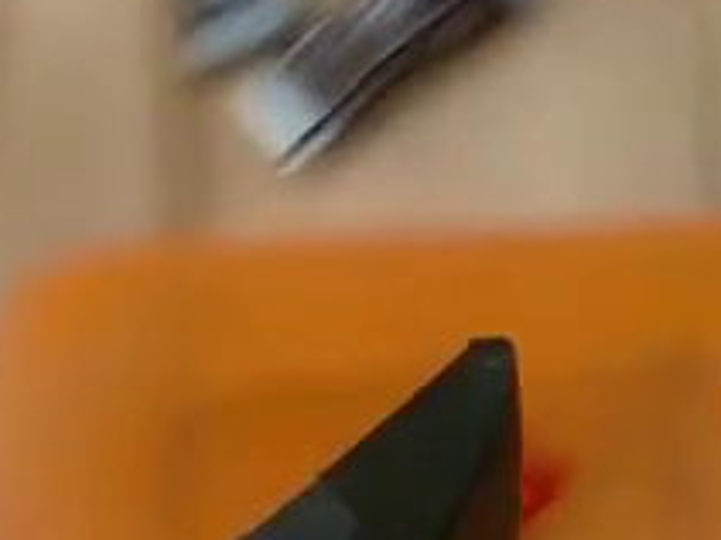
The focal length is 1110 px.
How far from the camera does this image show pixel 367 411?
0.796 ft

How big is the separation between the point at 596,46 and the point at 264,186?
8.5 cm

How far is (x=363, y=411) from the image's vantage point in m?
0.243

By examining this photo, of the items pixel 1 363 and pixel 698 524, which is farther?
pixel 698 524

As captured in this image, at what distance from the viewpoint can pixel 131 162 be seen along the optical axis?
10.76 inches

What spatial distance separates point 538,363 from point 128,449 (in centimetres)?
8.5

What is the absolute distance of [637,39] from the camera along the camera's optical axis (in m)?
0.257

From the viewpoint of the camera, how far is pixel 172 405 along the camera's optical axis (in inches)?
9.72

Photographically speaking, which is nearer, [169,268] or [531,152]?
[169,268]

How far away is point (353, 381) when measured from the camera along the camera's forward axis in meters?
0.245

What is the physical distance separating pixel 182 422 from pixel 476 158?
87 mm

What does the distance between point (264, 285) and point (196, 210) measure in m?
0.067

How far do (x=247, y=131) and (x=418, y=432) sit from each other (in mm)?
193

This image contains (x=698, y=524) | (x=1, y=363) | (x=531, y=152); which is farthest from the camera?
(x=531, y=152)

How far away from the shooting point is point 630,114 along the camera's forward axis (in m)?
0.251

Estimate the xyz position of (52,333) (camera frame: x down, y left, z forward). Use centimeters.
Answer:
(1.0, 5.1, 19.9)

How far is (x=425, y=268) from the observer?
19.3 centimetres

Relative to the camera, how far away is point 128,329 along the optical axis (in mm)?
215

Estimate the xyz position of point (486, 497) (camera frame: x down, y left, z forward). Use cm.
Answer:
(1.6, -0.9, 8.0)

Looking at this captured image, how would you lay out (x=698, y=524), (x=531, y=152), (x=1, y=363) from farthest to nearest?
(x=531, y=152)
(x=698, y=524)
(x=1, y=363)

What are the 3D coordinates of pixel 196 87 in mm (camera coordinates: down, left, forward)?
(-45, 39, 276)

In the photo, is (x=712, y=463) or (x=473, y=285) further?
(x=712, y=463)

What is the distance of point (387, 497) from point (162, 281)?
0.133 m
